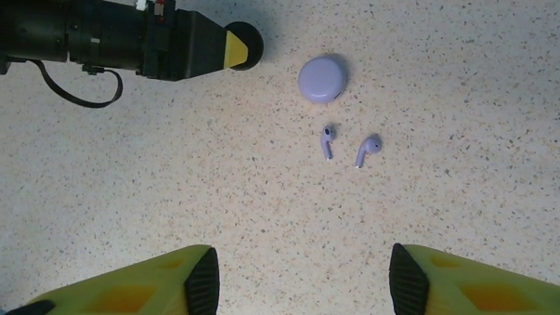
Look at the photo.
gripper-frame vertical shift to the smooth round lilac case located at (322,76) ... down: 1.7in
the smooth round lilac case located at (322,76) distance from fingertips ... 11.2in
